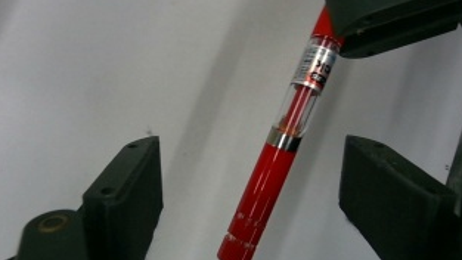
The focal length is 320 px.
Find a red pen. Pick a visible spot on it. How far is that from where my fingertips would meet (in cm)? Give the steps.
Where the fingertips would meet: pixel (252, 157), depth ≈ 11.4 cm
Red pen: pixel (276, 157), depth ≈ 10.8 cm
Forward = object depth - fingertip depth = 10.8 - 11.4 = -0.6 cm
Right of the fingertips ≈ 0.8 cm
Down from the fingertips ≈ 0.0 cm
Straight-line distance = √(forward² + right² + down²) = √((-0.6)² + 0.8² + 0.0²) = 1.0 cm
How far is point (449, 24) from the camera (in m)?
0.11
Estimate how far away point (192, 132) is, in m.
0.18
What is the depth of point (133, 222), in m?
0.07
